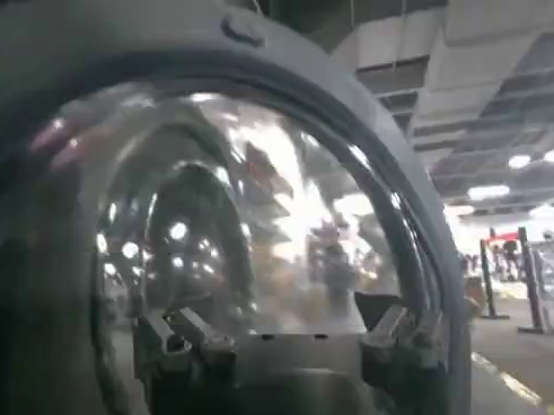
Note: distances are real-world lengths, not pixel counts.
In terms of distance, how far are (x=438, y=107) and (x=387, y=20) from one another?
2.045m

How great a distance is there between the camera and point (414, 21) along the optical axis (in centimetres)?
482.7

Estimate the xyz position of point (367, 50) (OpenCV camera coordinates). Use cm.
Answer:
(130.7, -228.4, 546.0)

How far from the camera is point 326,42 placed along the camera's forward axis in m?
5.159

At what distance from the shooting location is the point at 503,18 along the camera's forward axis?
13.396ft

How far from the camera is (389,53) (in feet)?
18.129

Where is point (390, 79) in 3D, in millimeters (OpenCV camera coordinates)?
(1873, -2108, 6203)

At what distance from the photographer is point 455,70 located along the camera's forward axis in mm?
5123

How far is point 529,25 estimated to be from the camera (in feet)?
13.639

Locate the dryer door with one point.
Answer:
(41, 69)

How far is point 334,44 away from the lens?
16.664 ft

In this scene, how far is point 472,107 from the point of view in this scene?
20.220 ft
